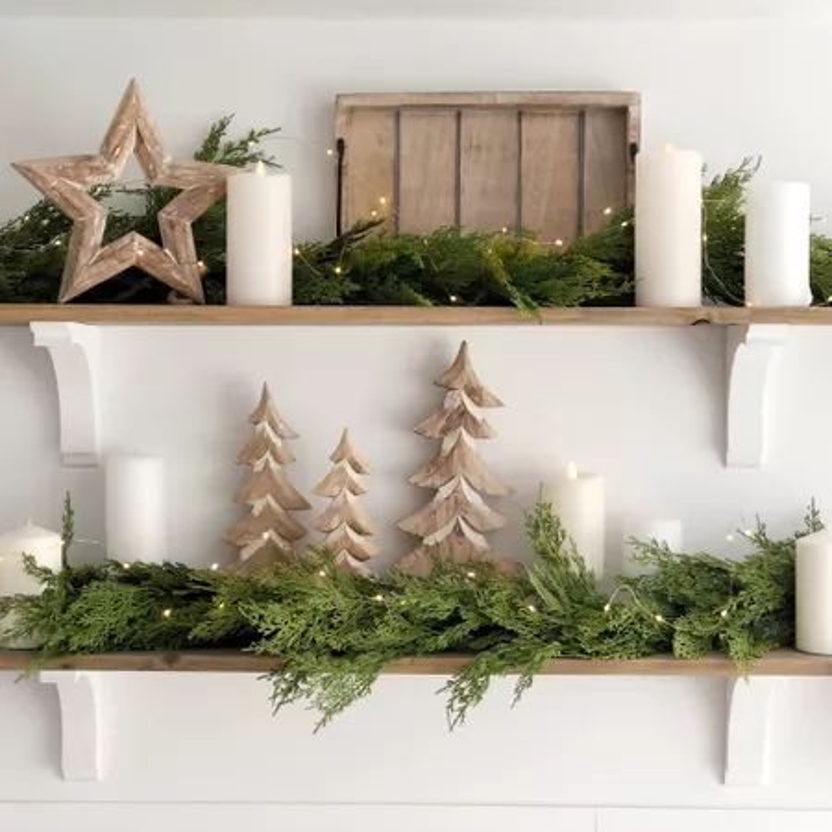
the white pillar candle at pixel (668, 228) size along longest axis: 0.20 metres.
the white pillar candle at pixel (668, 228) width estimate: 0.08 metres.
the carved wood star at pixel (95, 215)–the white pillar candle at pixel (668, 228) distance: 0.71 metres.
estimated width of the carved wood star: 0.23 metres.
